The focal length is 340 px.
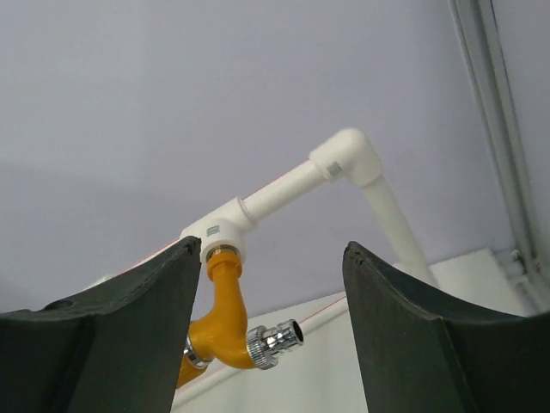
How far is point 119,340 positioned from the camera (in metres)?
0.075

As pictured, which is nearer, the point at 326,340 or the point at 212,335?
the point at 212,335

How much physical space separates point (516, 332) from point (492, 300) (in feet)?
1.884

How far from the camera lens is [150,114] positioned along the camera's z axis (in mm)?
516

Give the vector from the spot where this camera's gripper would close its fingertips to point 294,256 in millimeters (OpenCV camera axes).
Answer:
(38, 81, 507)

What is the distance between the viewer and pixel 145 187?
59.8 cm

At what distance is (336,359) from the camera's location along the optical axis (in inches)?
22.64

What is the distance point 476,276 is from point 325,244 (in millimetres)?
258

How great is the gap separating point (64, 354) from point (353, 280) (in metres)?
0.098

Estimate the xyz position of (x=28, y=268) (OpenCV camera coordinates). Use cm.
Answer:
(-57.0, 14.4, 76.7)

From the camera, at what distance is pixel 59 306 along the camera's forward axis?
7.4 centimetres

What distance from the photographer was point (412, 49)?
0.428m

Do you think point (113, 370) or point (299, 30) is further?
point (299, 30)

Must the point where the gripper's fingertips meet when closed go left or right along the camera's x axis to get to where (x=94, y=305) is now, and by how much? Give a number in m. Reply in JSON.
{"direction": "left", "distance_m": 0.038}

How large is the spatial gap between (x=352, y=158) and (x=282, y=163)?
0.274 m

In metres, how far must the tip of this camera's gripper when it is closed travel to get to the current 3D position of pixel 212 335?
0.091

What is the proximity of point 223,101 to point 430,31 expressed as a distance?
28.8cm

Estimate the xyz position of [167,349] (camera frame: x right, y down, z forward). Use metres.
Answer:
(-0.035, 0.046, 0.107)

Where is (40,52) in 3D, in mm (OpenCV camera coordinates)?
(-339, -220, 479)

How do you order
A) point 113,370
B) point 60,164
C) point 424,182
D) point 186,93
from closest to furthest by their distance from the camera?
point 113,370, point 186,93, point 424,182, point 60,164

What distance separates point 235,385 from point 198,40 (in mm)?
600

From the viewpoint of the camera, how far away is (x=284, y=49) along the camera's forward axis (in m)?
0.443

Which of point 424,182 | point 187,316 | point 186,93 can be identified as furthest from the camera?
point 424,182

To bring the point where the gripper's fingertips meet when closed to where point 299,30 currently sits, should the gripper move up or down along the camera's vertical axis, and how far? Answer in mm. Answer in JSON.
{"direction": "up", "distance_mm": 243}

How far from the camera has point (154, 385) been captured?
0.097 m

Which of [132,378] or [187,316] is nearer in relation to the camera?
[132,378]

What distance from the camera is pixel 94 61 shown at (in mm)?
478
